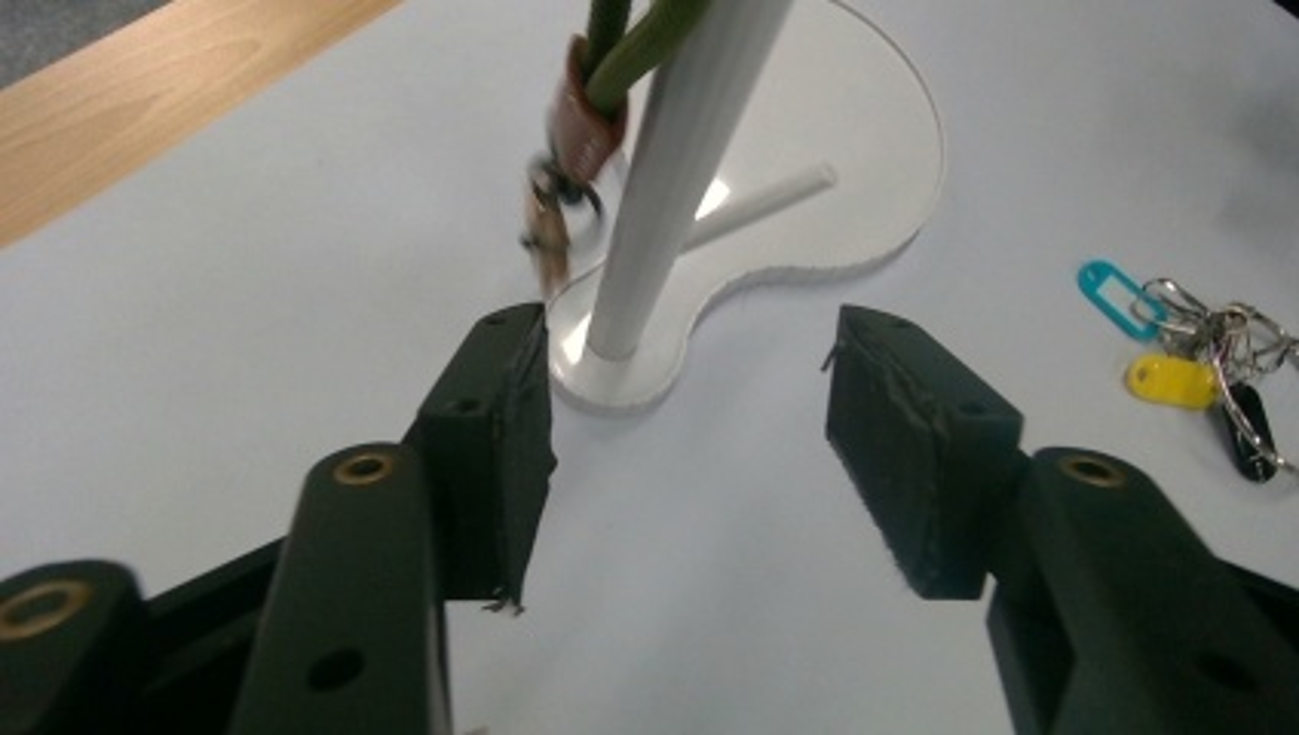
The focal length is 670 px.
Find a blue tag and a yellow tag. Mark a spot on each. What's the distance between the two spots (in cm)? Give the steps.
Blue tag: at (1110, 289), depth: about 33.0 cm
Yellow tag: at (1171, 381), depth: about 31.3 cm
Offset across the image: about 4.9 cm
Depth offset = 33.0 - 31.3 = 1.7 cm
Total distance = sqrt(offset across the image^2 + depth offset^2) = sqrt(4.9^2 + 1.7^2) = 5.2 cm
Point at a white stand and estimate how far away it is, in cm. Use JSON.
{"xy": [828, 173], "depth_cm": 30.6}
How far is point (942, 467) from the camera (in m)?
0.08
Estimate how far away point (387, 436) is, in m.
0.24
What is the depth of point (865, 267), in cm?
30.0
